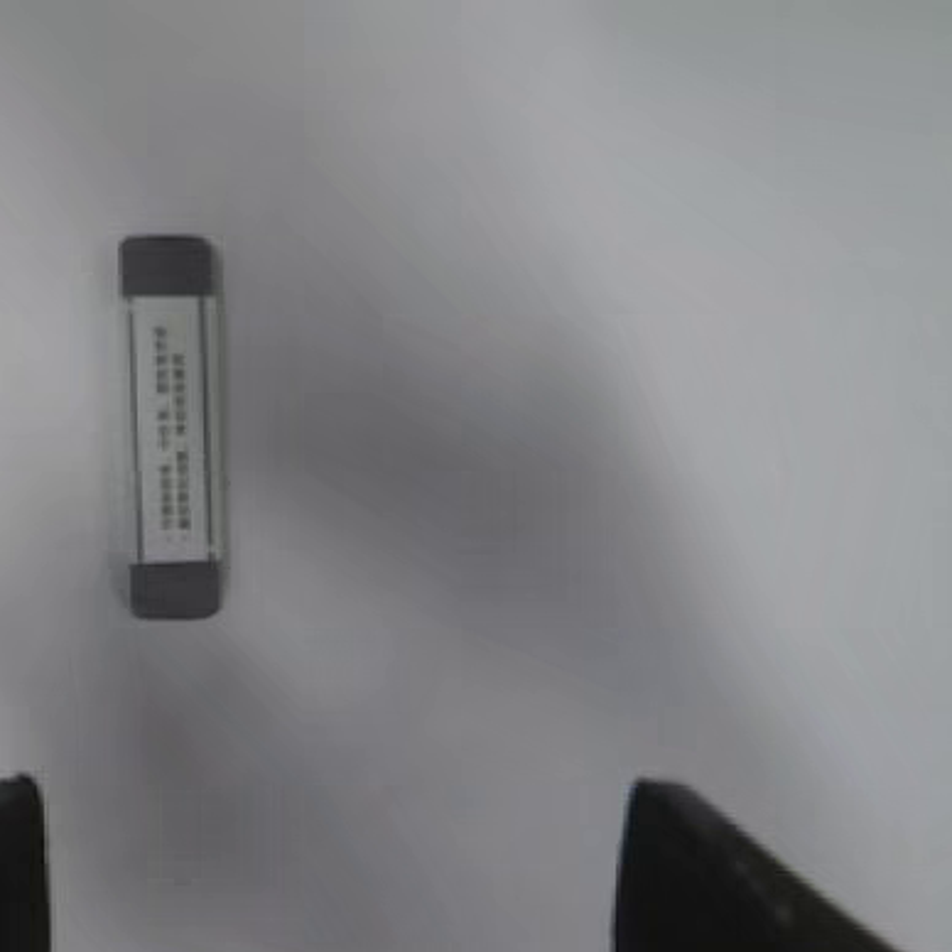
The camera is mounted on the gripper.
Only counting the approach direction, the eraser is forward of the fingertip plane by 9.3 centimetres.
In its own frame, the gripper should go toward the eraser by 2.5 centimetres left and 2.2 centimetres up.
